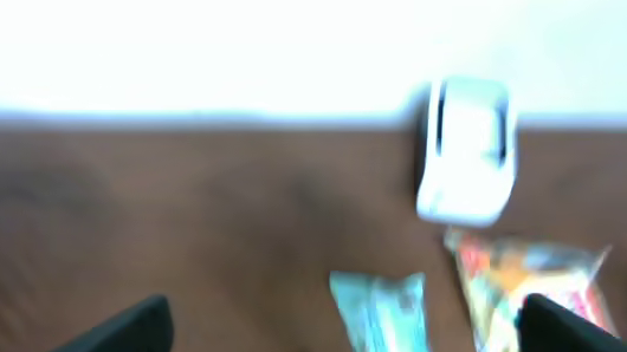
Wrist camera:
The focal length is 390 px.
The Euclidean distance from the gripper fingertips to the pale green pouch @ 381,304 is 23 centimetres.
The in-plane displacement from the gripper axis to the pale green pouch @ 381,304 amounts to 3 centimetres right and 16 centimetres down.
